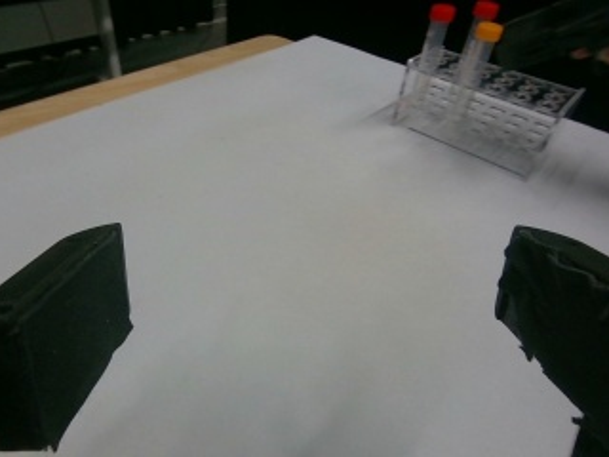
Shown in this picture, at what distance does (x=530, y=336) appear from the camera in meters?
0.088

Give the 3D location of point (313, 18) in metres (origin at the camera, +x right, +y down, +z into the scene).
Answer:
(0.026, -0.707, 1.390)

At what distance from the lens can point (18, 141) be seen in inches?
14.83

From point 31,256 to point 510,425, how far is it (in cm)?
32.0

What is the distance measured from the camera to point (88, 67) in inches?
75.30

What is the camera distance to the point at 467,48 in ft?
1.375

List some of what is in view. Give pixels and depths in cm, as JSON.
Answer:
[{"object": "rack", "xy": [488, 109], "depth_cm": 44.8}]

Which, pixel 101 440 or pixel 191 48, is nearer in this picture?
pixel 101 440

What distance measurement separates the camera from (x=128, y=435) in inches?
7.89

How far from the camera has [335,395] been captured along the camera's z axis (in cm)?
23.2

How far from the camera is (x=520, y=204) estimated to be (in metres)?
0.393

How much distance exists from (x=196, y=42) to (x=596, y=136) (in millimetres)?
2271

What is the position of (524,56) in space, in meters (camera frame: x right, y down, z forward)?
(0.186, -0.146, 0.363)

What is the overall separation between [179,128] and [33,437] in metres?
0.400

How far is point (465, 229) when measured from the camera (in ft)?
1.165

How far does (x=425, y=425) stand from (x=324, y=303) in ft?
0.303

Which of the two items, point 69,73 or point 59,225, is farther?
point 69,73
